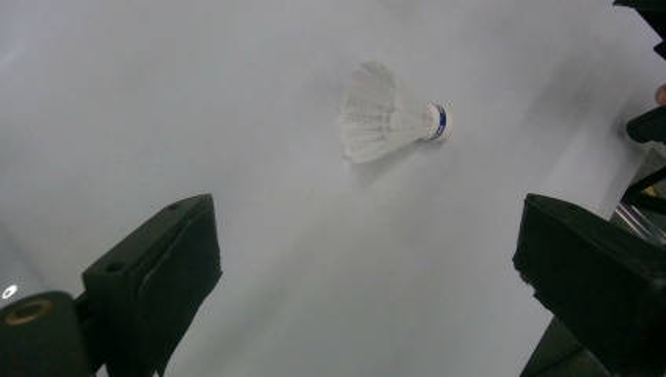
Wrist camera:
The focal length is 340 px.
Q1. How far does the surface at (18, 35) lie from the point of view of this shot?
A1. about 20.4 centimeters

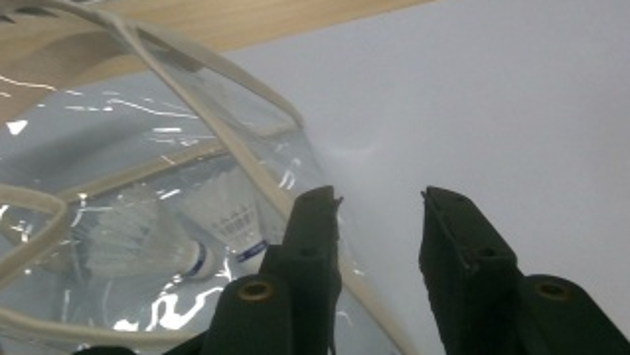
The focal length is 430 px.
Q2. How far does the surface at (629, 129) lie from the point of view of this shot?
A2. about 44.8 centimeters

